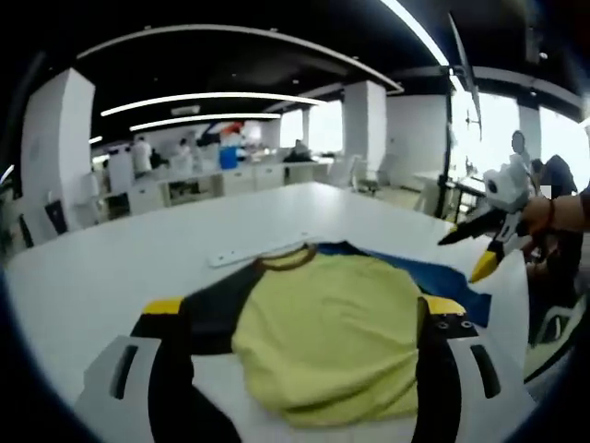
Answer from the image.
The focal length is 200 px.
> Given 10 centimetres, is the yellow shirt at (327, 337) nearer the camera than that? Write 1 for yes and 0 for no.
0
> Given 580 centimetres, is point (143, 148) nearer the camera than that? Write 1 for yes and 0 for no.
1
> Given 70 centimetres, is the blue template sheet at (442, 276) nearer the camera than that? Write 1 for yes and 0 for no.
1
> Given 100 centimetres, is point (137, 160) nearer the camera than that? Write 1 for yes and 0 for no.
0
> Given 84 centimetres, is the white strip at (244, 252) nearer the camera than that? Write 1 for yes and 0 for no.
1
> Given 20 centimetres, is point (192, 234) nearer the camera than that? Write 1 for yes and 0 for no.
0
